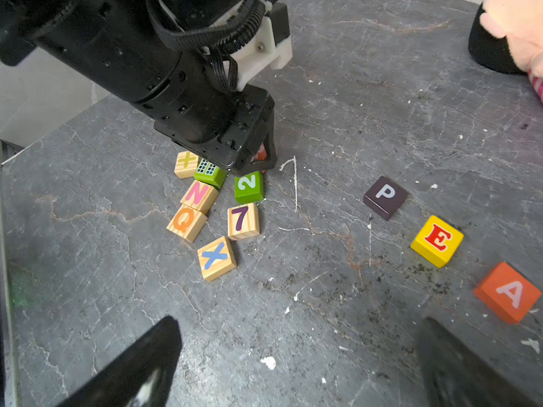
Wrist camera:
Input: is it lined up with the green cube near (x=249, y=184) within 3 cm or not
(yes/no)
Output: No.
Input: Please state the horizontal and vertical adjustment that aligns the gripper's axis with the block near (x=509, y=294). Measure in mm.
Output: 155 mm to the right / 62 mm down.
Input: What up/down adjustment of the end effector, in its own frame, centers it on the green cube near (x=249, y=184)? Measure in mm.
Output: 31 mm down.
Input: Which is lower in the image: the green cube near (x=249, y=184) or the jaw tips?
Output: The jaw tips.
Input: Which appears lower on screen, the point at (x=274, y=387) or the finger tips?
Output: The point at (x=274, y=387).
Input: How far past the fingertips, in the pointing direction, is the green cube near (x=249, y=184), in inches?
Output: Approx. 7.1 in.
